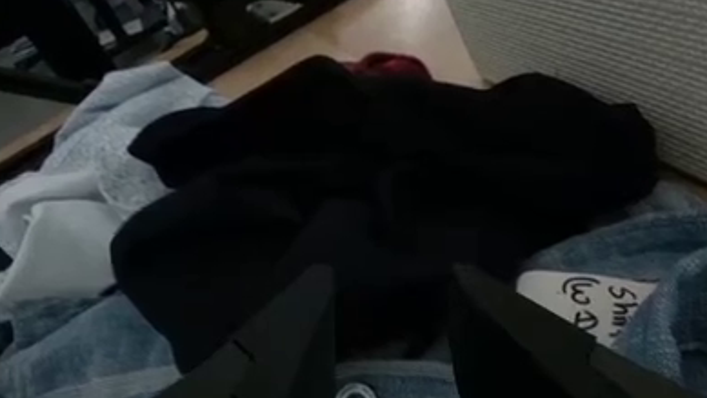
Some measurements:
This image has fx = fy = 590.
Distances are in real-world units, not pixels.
[INFO] the point at 533,20 to the point at 675,157 dist: 105mm
[INFO] the point at 569,389 to the point at 77,91 dist: 653mm
[INFO] the point at 9,275 to the point at 513,22 dist: 289mm
[INFO] more distant of the point at 675,157 / the point at 533,20: the point at 533,20
